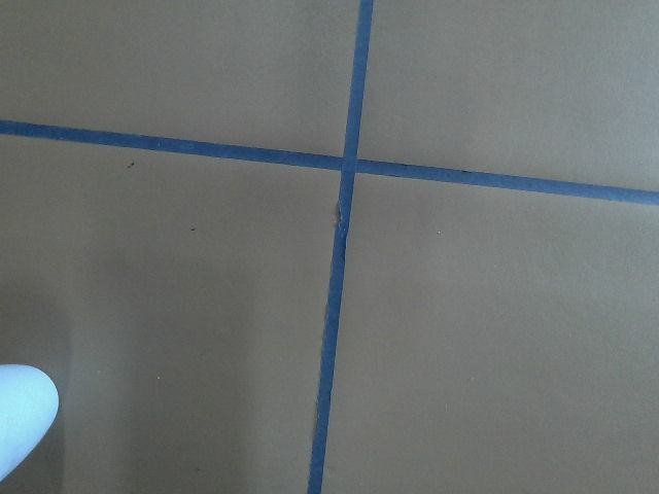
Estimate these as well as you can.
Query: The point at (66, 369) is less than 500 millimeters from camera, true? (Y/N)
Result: Y
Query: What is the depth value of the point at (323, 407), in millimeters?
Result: 355 millimeters
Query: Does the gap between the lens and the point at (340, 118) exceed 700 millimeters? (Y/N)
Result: N
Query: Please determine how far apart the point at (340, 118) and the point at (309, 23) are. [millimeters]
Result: 74 millimeters
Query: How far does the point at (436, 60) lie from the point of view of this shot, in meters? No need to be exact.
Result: 0.36 meters
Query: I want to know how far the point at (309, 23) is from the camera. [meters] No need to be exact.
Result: 0.35 meters
